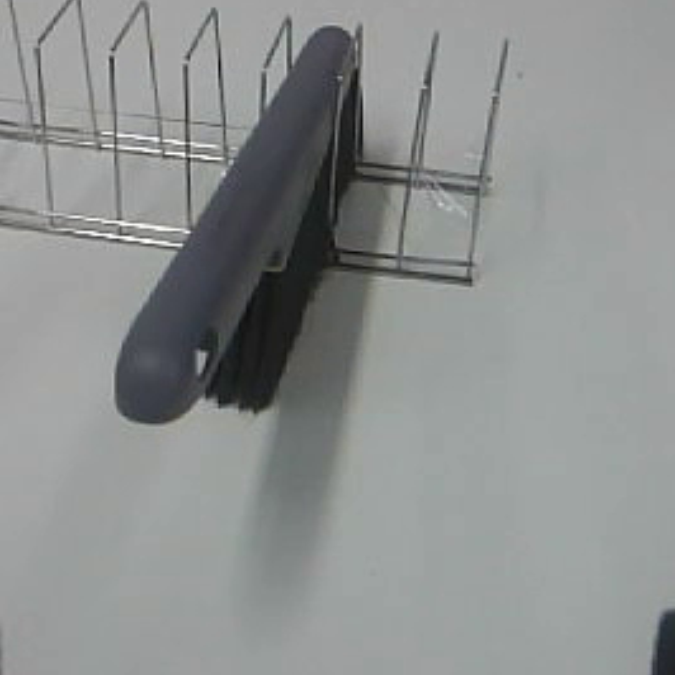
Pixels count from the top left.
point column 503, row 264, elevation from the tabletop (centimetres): 0.0
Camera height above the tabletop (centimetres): 41.1
